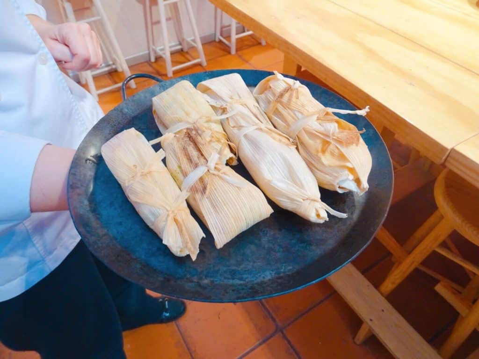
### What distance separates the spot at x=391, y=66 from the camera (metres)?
0.852

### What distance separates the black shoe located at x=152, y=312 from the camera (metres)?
1.154

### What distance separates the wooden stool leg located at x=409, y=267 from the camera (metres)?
1.051

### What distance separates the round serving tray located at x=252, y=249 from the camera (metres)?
0.622

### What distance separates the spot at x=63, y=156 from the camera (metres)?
0.647

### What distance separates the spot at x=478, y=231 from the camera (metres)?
0.885

